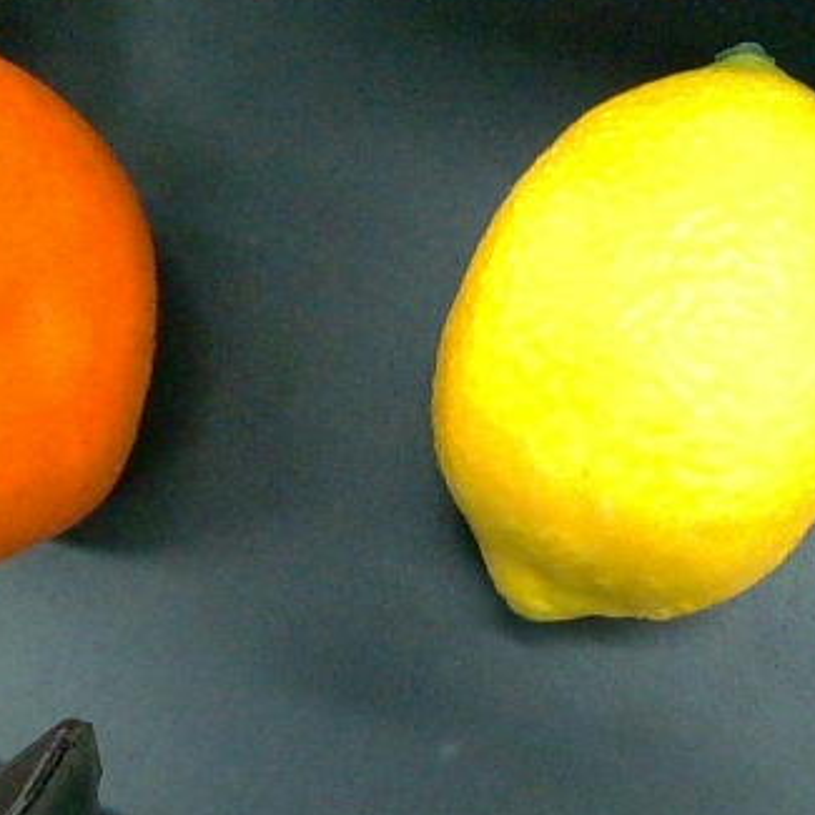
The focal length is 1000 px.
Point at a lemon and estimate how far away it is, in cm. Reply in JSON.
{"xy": [668, 354], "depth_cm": 12.8}
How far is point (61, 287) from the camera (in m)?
0.155
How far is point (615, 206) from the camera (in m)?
0.132
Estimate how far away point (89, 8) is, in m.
0.218
